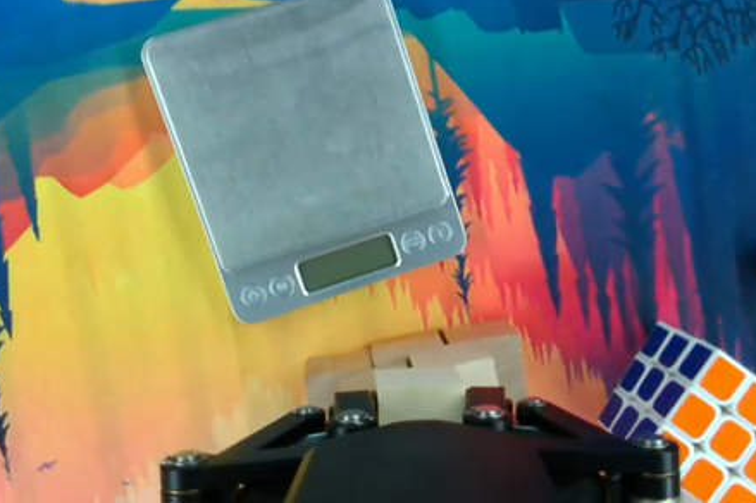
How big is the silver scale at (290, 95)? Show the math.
Actual span ≈ 12.5 cm
Opposite edges: (259, 10), (352, 289)
Span in pixels = √((352 - 259)² + (289 - 10)²) = 294 px
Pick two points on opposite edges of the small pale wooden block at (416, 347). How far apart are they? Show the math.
Actual span ≈ 3.2 cm
Opposite edges: (372, 359), (443, 341)
Span in pixels = √((443 - 372)² + (359 - 341)²) = 73 px
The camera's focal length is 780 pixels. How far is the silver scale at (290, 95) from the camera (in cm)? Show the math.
Distance from the camera = focal length × actual span / span in pixels = 780 × 12.5 / 294 = 33.2 cm
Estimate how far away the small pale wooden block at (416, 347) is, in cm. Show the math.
Distance from the camera = focal length × actual span / span in pixels = 780 × 3.2 / 73 = 34.2 cm
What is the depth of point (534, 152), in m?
0.354
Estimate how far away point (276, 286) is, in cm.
33.6
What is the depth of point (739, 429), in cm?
31.4
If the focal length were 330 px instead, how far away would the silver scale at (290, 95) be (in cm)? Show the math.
Distance from the camera = focal length × actual span / span in pixels = 330 × 12.5 / 294 = 14.0 cm
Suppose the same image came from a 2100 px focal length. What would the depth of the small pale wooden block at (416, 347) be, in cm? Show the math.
Distance from the camera = focal length × actual span / span in pixels = 2100 × 3.2 / 73 = 92.1 cm
